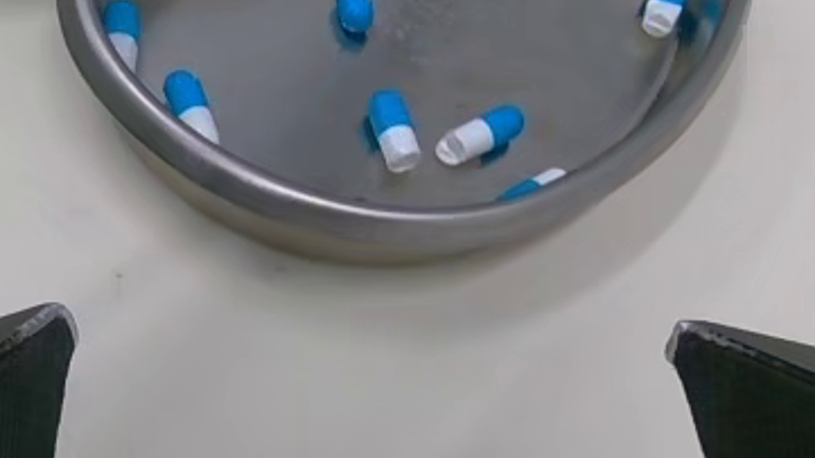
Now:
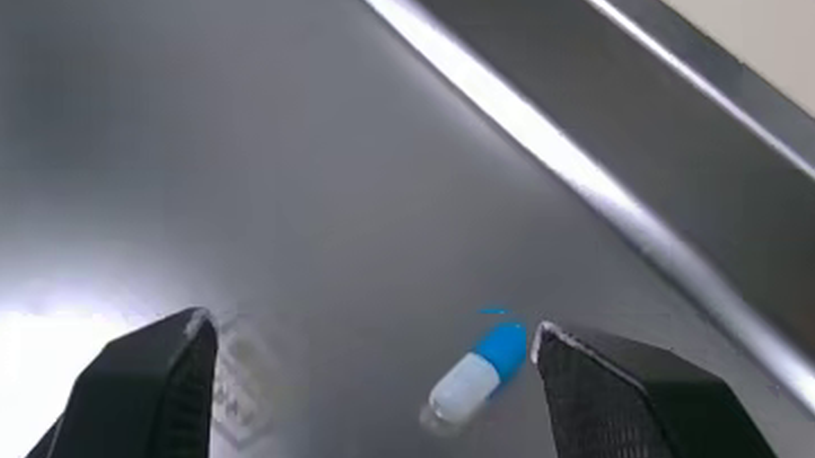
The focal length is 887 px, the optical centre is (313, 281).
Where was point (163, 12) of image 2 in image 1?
out of view
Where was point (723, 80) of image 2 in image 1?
out of view
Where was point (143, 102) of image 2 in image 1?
out of view
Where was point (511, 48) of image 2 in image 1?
out of view
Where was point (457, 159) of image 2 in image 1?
out of view
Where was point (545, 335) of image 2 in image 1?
on the gripper
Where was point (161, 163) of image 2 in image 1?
out of view
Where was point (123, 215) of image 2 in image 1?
out of view
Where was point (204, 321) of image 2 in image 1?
on the gripper
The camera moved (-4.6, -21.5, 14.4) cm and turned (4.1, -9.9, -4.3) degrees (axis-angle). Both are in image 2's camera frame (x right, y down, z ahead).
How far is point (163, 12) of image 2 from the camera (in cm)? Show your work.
Match in image 1: out of view, so can't triangulate
Depth ≈ 19.5 cm
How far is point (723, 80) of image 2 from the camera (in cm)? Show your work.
Match in image 1: out of view, so can't triangulate
Depth ≈ 16.3 cm
